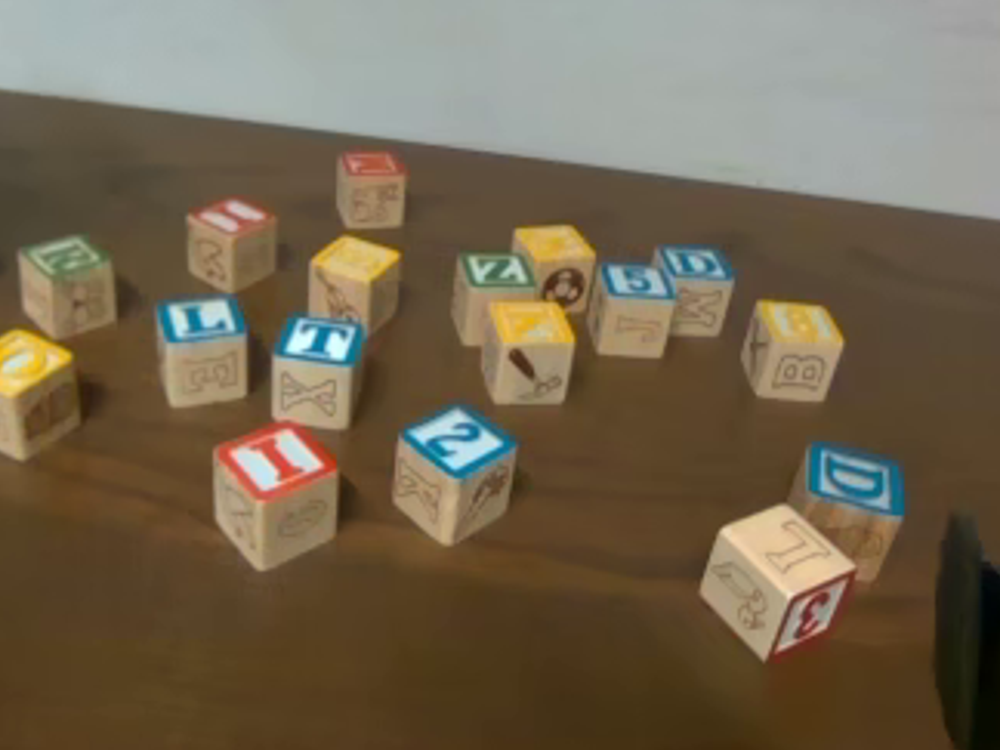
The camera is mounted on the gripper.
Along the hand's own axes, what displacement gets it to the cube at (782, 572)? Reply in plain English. It's 0.105 meters to the right, 0.125 meters down and 0.166 meters forward.
